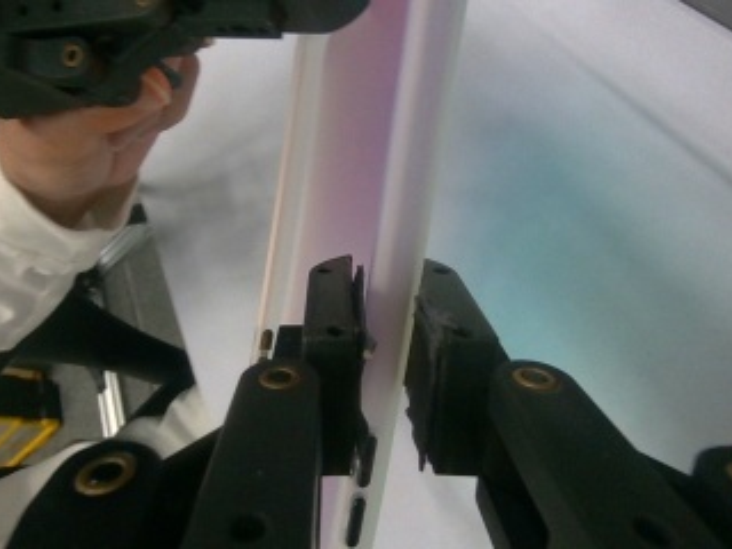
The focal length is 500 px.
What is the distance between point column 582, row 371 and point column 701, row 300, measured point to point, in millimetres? 46 millimetres.
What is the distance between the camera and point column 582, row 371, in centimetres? 19.4 centimetres.
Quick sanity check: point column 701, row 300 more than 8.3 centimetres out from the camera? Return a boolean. True
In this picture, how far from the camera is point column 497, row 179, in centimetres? 23.1 centimetres.
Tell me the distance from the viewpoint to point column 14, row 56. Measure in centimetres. 11.5 centimetres.
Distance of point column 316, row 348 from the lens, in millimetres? 78 millimetres.
